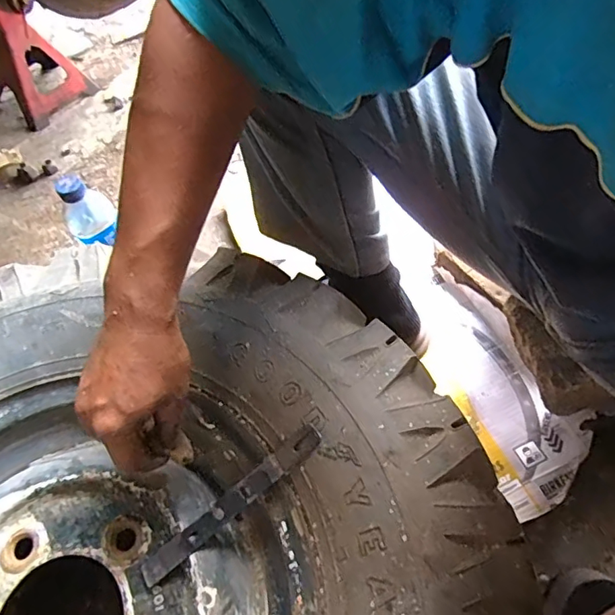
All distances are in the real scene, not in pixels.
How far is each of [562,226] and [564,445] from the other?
1.159 feet

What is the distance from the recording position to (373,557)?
38.6 cm

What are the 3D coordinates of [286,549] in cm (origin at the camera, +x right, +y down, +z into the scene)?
(-1.7, 20.2, 42.5)

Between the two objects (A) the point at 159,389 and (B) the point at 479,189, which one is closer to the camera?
(A) the point at 159,389

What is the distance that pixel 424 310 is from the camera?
2.591 ft

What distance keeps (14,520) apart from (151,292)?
0.287 m

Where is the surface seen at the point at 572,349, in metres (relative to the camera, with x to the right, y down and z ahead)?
(0.224, 0.035, 0.429)

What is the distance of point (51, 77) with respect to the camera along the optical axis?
3.556ft

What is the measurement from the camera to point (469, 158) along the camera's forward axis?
1.408 ft

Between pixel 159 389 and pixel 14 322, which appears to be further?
pixel 14 322

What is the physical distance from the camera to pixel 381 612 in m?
0.365

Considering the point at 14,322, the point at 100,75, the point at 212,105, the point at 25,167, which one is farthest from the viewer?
the point at 100,75

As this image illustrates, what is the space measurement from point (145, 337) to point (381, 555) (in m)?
0.238

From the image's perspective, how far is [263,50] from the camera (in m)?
0.324

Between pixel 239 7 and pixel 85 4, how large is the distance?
49.0 cm

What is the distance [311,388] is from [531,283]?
0.700ft

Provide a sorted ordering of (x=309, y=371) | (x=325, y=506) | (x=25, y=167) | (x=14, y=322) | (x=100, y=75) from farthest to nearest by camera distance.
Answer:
(x=100, y=75) > (x=25, y=167) > (x=14, y=322) > (x=309, y=371) > (x=325, y=506)

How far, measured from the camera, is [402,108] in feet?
1.354

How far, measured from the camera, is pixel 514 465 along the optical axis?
1.924 ft

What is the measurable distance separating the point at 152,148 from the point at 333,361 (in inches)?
9.71

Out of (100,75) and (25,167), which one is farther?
(100,75)

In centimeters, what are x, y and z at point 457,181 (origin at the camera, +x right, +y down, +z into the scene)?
(13.0, -11.0, 44.4)

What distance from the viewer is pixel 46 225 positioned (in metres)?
0.876
